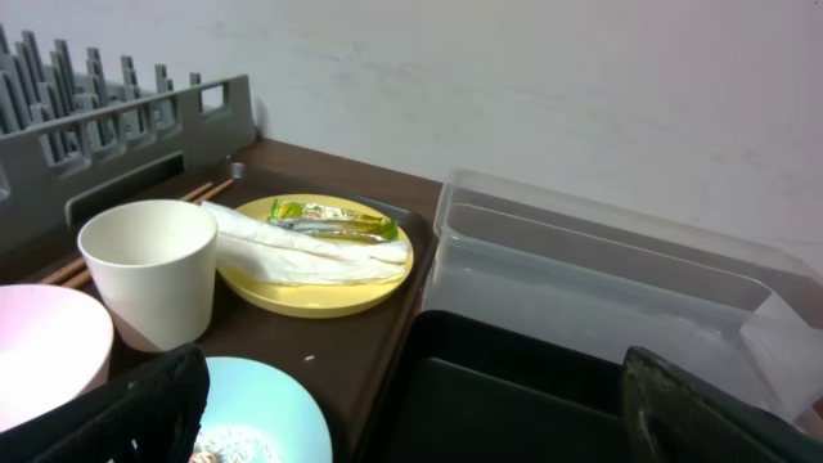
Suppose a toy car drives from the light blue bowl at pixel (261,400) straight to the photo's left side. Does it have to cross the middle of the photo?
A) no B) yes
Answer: A
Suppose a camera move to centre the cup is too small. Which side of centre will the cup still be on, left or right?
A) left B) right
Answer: A
